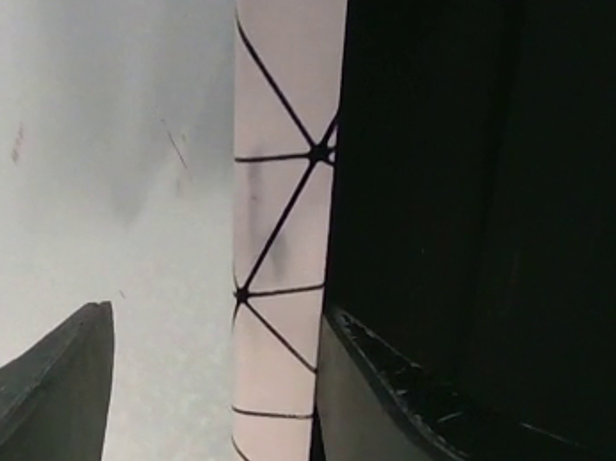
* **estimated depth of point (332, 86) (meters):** 0.119
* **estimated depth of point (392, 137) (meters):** 0.139
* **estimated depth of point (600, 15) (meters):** 0.132
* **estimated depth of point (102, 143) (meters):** 0.158
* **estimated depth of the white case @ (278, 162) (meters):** 0.126
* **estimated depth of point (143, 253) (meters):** 0.170
